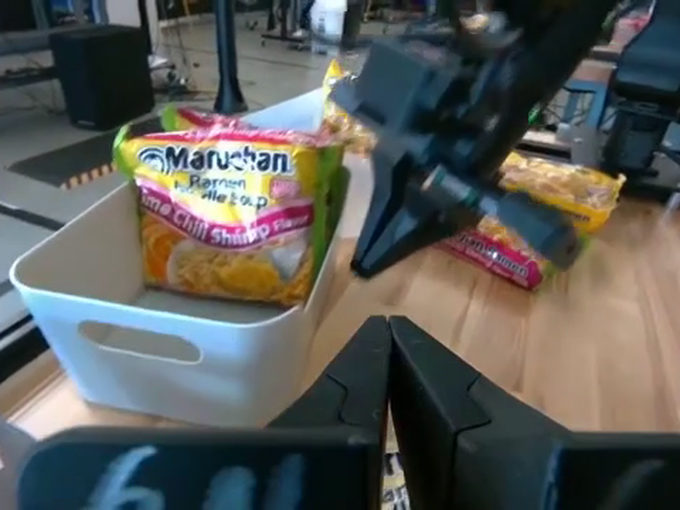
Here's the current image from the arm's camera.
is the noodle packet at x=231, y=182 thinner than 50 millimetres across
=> No
